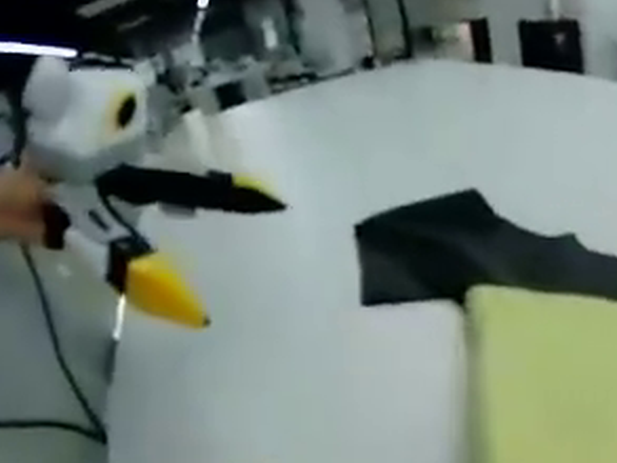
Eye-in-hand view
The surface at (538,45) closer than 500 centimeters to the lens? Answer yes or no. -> Yes
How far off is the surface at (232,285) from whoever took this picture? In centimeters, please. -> The depth is 45.0 centimeters.
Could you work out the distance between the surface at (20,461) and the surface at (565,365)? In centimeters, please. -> roughly 36.6 centimeters
